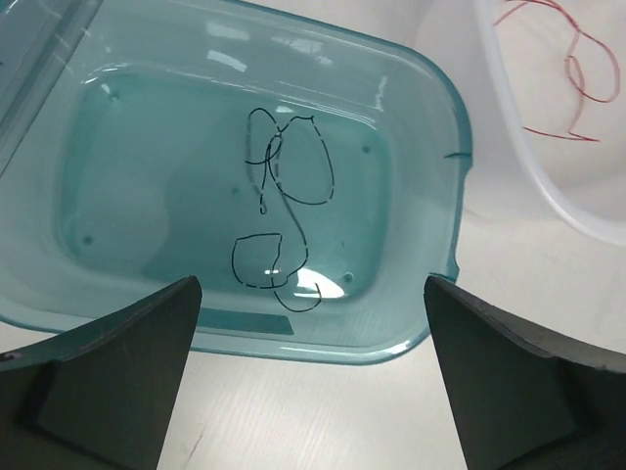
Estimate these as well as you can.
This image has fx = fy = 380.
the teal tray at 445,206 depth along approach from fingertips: 0.143 m
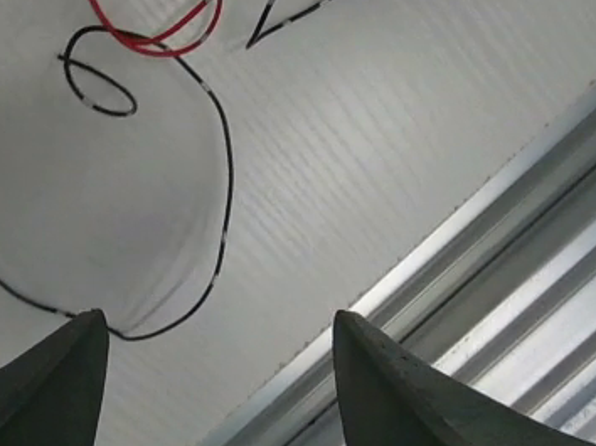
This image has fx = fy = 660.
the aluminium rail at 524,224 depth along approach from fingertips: 0.068 m
